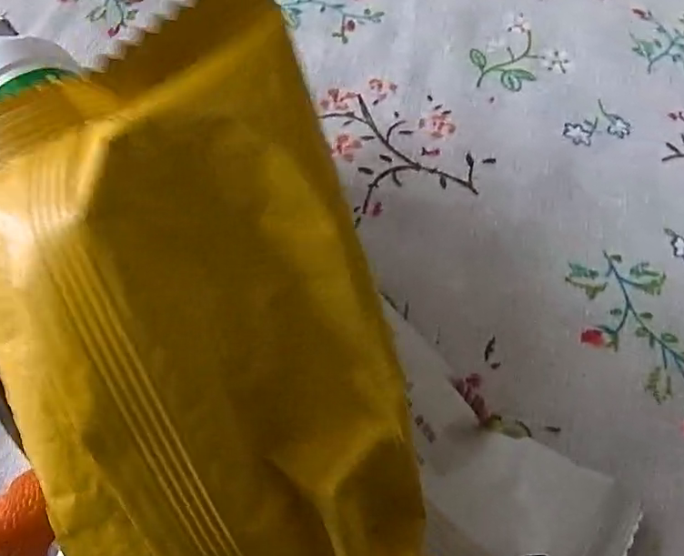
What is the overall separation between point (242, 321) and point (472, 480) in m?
0.076

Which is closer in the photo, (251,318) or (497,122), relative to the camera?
(251,318)

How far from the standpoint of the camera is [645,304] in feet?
0.511

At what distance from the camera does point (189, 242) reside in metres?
0.078

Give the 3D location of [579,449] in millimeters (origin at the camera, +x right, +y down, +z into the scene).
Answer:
(56, 38, 136)

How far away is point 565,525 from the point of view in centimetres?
12.7

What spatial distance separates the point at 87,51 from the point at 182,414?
0.189 metres

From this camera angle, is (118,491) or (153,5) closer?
(118,491)

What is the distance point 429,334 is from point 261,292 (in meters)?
0.078

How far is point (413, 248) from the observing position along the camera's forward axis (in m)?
0.166

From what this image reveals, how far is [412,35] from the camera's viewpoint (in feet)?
0.700

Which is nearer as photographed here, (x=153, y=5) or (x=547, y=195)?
(x=547, y=195)

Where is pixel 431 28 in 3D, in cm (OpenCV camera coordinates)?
(3.4, -9.1, 21.5)

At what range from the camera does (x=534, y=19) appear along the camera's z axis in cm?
21.8

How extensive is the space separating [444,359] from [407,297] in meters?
0.019

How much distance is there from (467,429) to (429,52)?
0.132m

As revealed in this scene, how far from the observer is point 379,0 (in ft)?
0.737

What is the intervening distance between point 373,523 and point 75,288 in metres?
0.058

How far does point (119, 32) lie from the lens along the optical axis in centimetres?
22.1

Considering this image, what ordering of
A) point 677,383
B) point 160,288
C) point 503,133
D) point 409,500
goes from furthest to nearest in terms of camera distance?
point 503,133, point 677,383, point 409,500, point 160,288

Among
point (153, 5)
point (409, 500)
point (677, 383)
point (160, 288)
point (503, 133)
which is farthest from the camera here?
point (153, 5)

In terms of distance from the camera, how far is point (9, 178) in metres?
0.077

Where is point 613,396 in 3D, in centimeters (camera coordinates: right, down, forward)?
(6.7, 2.7, 14.3)
